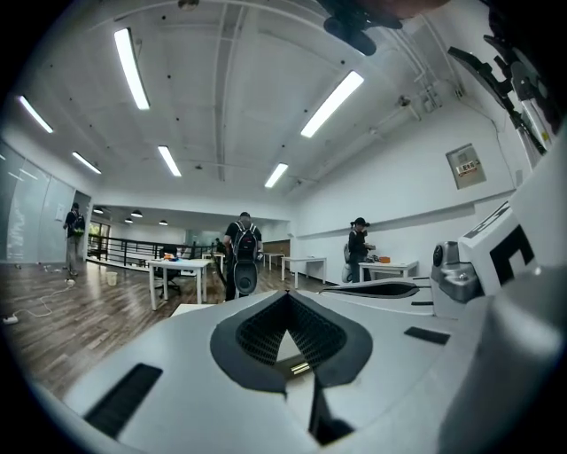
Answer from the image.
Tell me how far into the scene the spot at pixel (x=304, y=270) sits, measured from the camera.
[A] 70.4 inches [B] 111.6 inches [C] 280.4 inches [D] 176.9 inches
D
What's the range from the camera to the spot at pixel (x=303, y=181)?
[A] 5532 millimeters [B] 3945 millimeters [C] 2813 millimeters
B
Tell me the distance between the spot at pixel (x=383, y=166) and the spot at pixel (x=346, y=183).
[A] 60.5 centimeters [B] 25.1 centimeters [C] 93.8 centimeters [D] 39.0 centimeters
C
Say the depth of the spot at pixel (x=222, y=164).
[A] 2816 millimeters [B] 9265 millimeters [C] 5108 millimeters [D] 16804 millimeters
A
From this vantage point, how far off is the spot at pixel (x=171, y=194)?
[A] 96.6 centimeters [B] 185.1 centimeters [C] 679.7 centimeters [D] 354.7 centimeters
D
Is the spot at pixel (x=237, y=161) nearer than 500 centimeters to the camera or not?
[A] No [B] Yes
B
